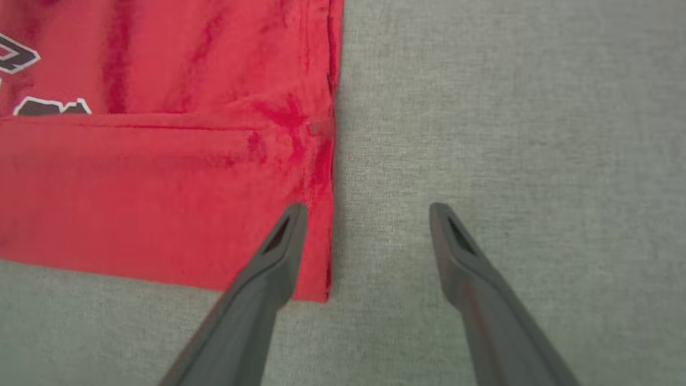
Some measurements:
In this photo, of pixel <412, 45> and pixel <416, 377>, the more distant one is pixel <412, 45>.
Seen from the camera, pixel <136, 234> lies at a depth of 17.6cm.
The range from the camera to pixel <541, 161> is 14.6cm.
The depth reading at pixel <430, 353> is 14.2cm.
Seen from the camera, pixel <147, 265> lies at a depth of 17.3cm.
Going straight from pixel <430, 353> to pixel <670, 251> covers 12.0cm.
